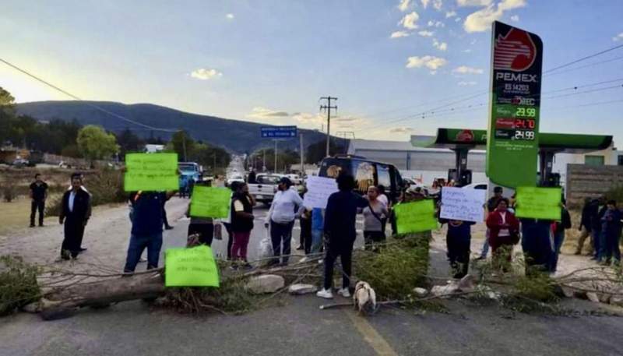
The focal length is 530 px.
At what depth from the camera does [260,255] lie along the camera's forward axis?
9211 mm

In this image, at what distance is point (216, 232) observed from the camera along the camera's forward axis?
31.3ft

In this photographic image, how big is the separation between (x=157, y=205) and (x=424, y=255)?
4197 millimetres

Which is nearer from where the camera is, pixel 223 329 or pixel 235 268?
pixel 223 329

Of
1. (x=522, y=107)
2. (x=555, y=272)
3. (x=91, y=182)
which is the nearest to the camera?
(x=555, y=272)

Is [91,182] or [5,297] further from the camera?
[91,182]

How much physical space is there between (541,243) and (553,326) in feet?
9.47

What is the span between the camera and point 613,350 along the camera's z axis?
18.1 feet

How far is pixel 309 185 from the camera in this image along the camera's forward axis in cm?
1019

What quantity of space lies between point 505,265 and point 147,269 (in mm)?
5415

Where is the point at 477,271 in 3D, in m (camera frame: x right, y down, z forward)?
(2.60, 1.46, 8.25)

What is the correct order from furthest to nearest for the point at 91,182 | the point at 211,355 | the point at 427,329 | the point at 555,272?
the point at 91,182 → the point at 555,272 → the point at 427,329 → the point at 211,355

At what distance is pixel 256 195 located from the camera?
24.9 m

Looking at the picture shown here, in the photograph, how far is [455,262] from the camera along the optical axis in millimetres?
8648

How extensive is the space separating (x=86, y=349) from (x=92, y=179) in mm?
28420

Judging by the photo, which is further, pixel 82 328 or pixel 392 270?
pixel 392 270

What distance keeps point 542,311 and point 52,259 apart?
9.01m

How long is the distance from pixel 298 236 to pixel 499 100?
818 cm

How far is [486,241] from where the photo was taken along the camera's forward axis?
39.2ft

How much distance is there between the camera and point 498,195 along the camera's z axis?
1034 centimetres

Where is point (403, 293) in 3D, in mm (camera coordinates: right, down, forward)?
(1270, 1587, 7258)

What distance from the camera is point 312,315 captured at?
6.60m

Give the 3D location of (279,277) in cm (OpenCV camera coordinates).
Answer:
(-47, 146, 771)
